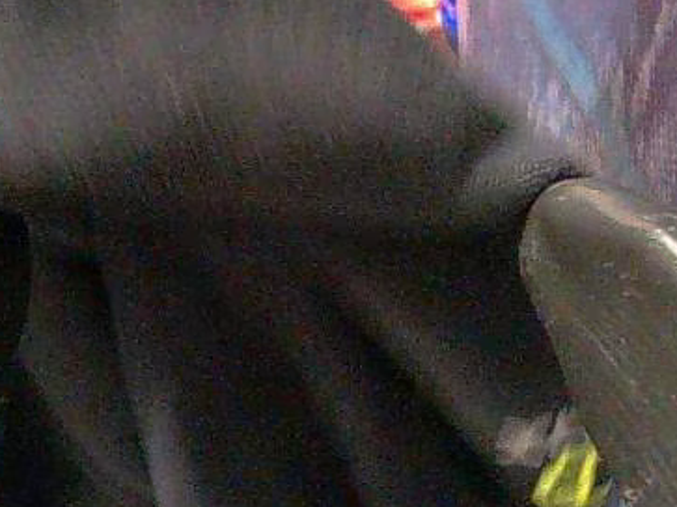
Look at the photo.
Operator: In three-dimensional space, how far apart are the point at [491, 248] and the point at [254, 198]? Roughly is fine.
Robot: approximately 0.04 meters
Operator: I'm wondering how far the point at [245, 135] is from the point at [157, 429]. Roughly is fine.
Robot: approximately 0.06 meters
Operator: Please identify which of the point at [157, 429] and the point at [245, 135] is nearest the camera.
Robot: the point at [245, 135]
